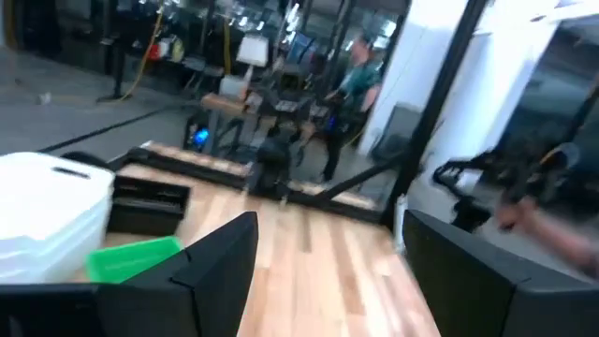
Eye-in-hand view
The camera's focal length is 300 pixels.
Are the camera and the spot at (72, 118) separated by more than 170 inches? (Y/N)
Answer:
N.
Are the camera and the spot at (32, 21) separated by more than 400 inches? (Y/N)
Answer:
N.
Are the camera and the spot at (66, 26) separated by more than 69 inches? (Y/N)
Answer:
Y.
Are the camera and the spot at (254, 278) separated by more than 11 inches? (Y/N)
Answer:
Y.
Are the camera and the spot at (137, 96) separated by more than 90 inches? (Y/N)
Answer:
Y.
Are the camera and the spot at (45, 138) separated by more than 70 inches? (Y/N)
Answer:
Y.
